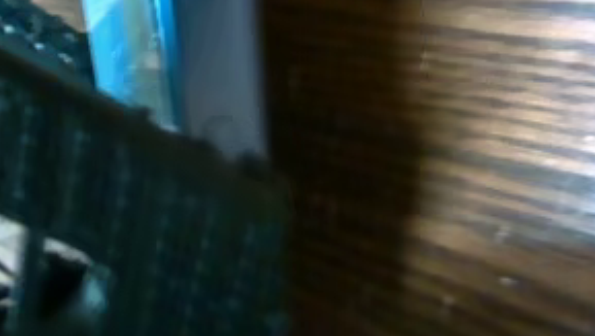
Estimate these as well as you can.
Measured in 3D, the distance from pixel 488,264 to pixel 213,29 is 50 mm.
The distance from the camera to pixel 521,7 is 82 mm.
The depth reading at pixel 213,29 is 72 mm.
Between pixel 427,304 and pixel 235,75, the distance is 50 mm.
